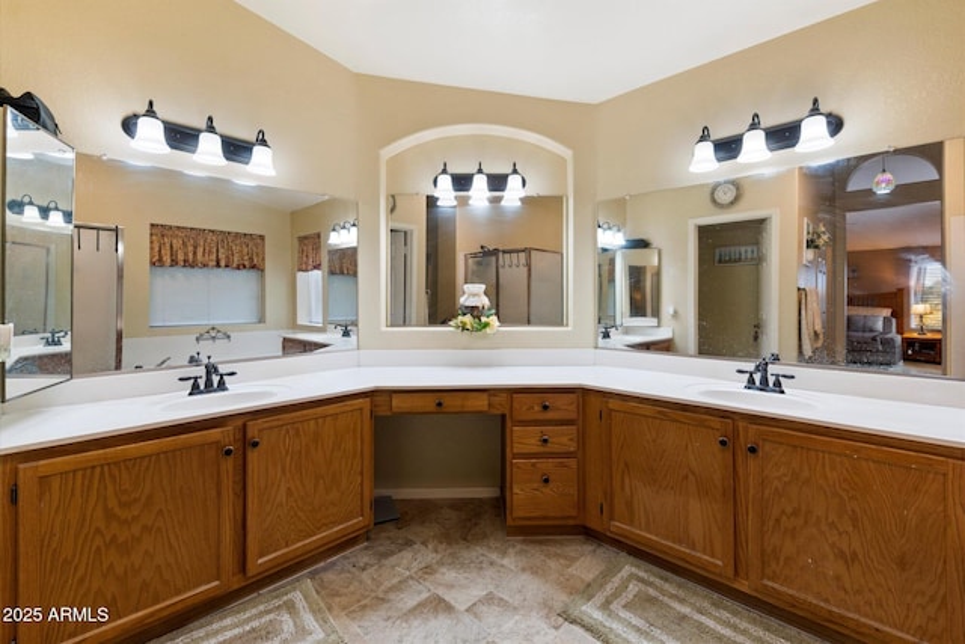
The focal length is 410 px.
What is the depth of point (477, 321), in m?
2.543
